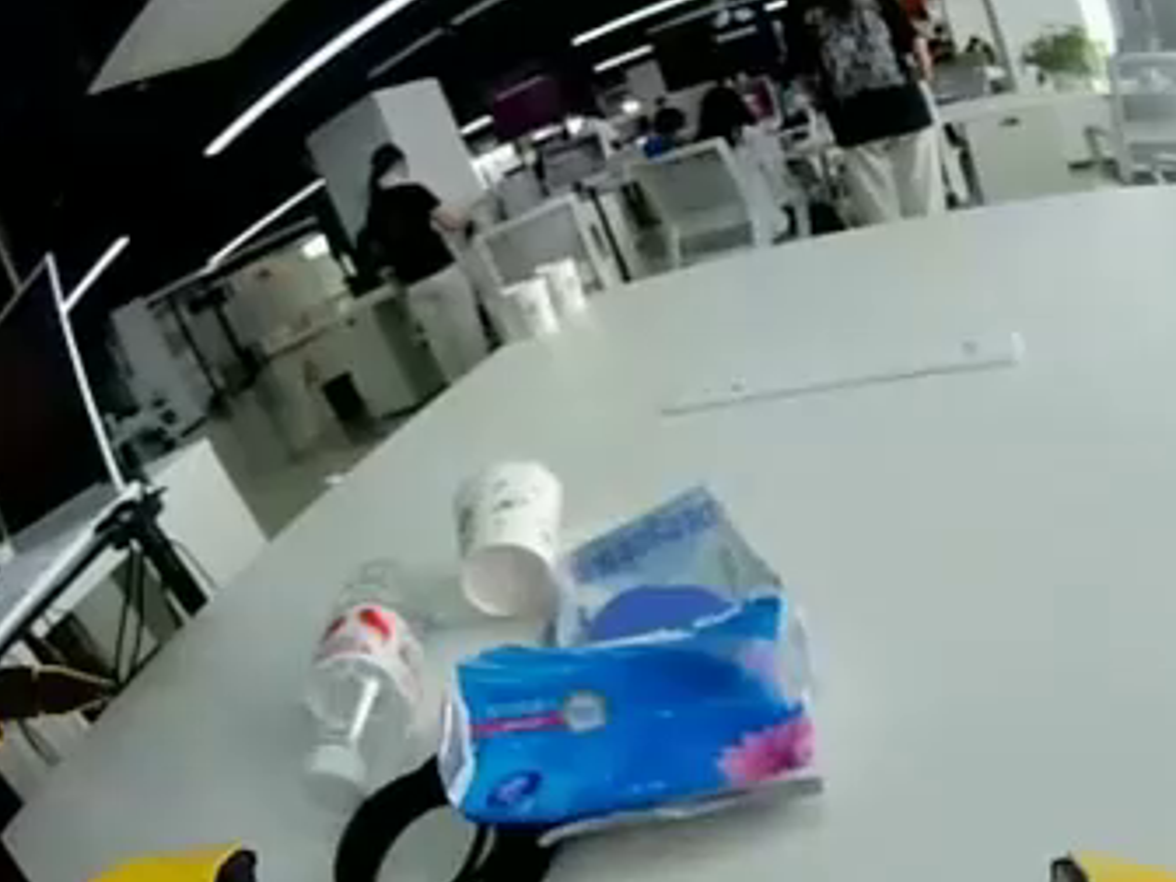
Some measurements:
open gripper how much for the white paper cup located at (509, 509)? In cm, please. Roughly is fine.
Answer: Approximately 6 cm
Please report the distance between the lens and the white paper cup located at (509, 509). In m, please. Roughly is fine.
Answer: Approximately 0.43 m
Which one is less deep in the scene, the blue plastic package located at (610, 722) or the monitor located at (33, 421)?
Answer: The blue plastic package
